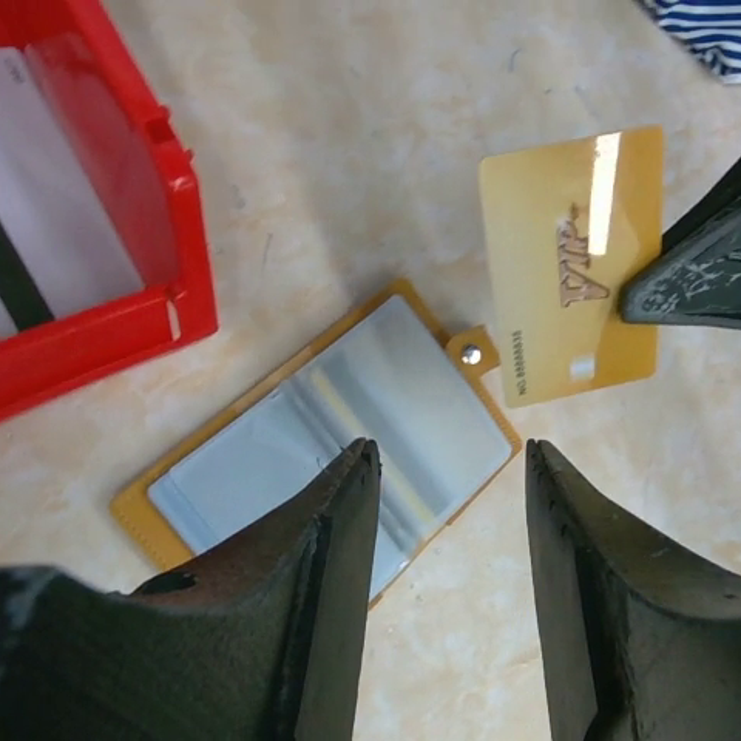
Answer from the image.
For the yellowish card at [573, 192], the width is 0.051 m.
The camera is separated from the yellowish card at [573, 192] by 0.190 m.
